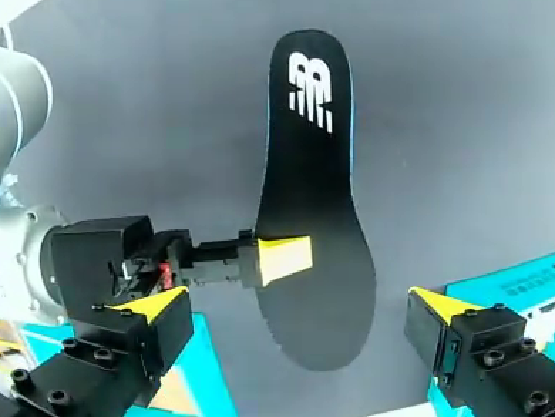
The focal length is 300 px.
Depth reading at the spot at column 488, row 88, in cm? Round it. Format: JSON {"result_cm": 38}
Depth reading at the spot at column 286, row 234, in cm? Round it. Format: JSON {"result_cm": 17}
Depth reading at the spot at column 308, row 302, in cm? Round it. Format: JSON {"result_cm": 18}
